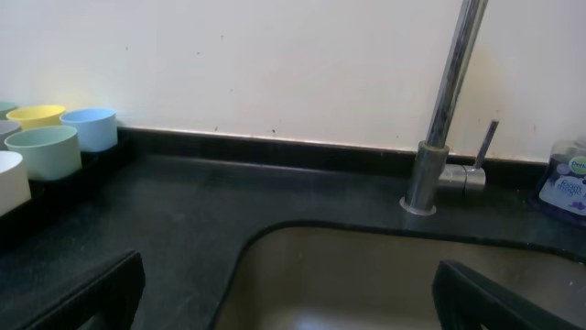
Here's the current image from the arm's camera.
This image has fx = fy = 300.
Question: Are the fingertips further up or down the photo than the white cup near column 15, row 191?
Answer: down

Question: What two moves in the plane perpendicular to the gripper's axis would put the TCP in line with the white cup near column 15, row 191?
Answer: left 0.296 m, down 0.097 m

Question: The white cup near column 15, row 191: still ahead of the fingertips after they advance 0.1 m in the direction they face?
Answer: yes

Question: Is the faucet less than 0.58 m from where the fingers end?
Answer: yes

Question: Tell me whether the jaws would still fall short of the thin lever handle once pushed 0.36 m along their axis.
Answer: no

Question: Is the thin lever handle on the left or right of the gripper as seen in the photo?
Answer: right

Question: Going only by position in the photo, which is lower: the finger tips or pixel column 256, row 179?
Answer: the finger tips

